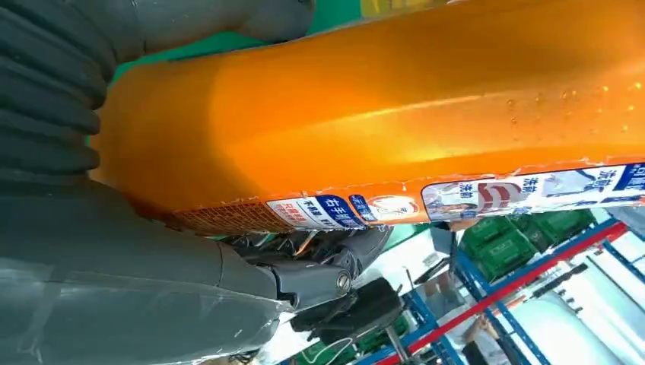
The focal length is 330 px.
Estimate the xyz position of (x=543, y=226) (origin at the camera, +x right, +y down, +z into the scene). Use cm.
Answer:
(171.7, 32.1, 253.0)

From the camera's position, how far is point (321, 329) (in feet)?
2.71

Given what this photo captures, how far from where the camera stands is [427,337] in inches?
87.22

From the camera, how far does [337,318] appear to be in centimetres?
83.4

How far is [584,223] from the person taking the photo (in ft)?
8.10

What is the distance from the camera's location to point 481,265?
2480 mm

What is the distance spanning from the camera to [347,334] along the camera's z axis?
2.904 ft

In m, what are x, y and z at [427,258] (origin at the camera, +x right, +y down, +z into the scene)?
(0.345, 0.242, 1.073)

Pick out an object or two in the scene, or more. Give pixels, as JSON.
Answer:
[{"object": "bottle", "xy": [395, 99]}]

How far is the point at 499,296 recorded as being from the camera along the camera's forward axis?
227.2 centimetres

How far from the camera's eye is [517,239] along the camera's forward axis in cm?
249.3
